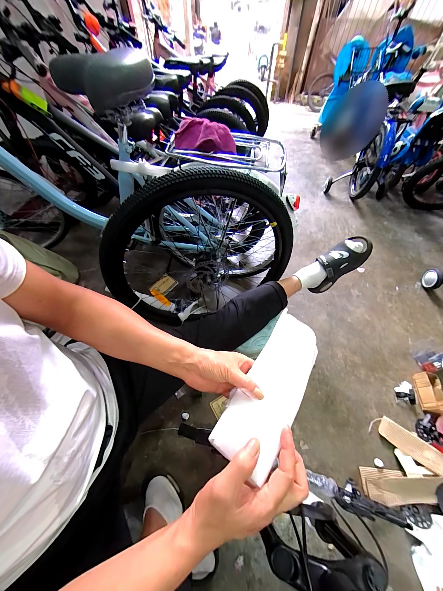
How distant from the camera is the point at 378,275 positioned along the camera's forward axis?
1.18 m

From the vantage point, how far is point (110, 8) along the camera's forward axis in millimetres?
1110

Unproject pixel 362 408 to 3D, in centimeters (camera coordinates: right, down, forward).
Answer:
(54.2, 43.1, 78.8)

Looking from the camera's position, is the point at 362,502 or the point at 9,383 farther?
the point at 362,502

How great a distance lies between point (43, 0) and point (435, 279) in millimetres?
2473

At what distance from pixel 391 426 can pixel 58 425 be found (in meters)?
1.00

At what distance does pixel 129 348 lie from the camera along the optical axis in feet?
1.13

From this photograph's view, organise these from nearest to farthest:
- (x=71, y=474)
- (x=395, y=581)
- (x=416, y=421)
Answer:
(x=71, y=474)
(x=395, y=581)
(x=416, y=421)

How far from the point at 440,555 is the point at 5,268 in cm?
115.9

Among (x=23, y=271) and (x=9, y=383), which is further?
(x=23, y=271)

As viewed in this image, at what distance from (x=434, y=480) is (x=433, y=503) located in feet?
0.21

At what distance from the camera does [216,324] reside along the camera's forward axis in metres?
0.63

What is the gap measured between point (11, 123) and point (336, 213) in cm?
182.5

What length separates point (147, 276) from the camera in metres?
1.14

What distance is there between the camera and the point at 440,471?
65.5 cm

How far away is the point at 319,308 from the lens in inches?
41.22

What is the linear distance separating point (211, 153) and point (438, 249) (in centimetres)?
161.6

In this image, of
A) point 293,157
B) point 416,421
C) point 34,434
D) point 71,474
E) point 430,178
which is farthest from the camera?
point 293,157

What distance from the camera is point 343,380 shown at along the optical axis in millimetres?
845

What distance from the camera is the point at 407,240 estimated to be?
138.3cm

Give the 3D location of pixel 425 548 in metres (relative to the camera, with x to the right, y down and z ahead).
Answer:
(0.567, 0.704, 0.572)

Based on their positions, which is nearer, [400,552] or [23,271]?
[23,271]

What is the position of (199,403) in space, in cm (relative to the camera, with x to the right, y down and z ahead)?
(-8.4, 40.6, 77.0)
